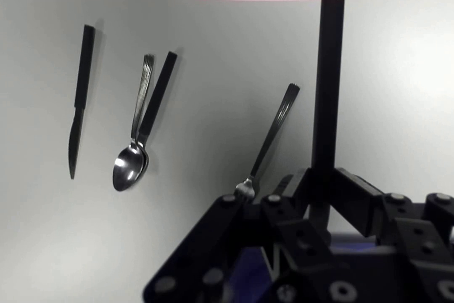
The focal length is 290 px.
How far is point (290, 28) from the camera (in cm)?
32.6
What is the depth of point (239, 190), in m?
0.362
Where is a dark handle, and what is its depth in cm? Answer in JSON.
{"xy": [88, 38], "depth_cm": 38.5}
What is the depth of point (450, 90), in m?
0.294
